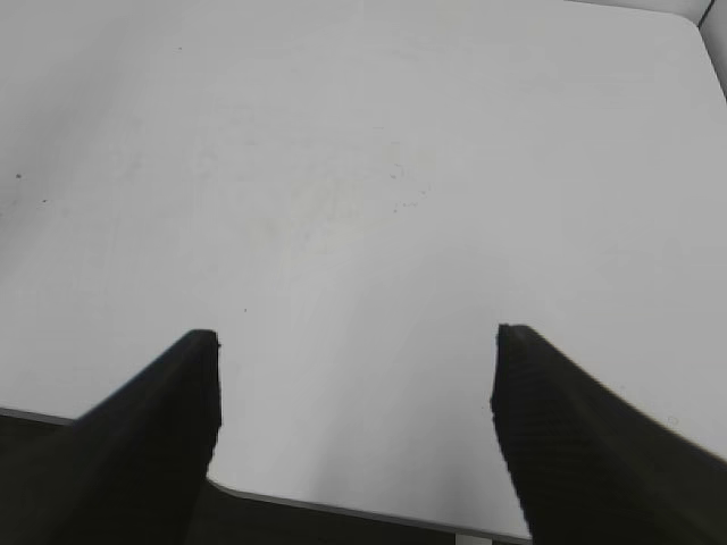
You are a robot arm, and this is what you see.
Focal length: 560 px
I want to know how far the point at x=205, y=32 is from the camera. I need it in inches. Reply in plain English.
The z-distance from the camera to the point at x=205, y=32 is 23.0 in.
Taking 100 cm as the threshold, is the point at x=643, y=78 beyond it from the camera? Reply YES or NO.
NO
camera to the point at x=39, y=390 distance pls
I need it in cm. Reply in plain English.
The point at x=39, y=390 is at a depth of 34.8 cm.
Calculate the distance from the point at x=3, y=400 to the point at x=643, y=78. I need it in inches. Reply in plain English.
The 3D distance between the point at x=3, y=400 and the point at x=643, y=78 comes to 24.1 in.
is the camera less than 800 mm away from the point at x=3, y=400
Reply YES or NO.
YES
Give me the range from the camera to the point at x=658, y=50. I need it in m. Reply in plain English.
The estimated depth of the point at x=658, y=50 from the camera is 0.602 m.
